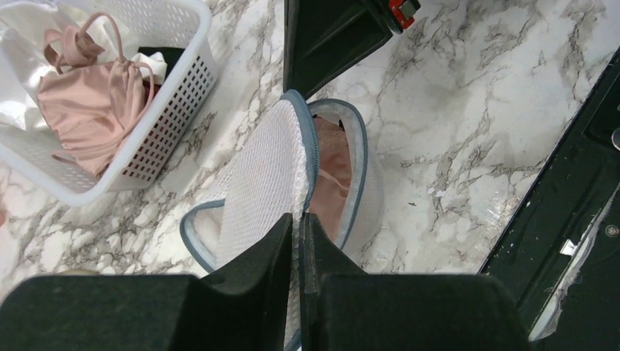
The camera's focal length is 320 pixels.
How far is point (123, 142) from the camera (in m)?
0.33
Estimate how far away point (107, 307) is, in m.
0.03
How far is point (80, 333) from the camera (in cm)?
3.0
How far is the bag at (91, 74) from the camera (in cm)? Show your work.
Real size ≈ 14.4 cm
Opposite edges: (78, 28), (114, 155)
Size in pixels = √((114 − 78)² + (155 − 28)²) = 132 px
Depth = focal length × real size / size in pixels = 320 × 14.4 / 132 = 34.9 cm
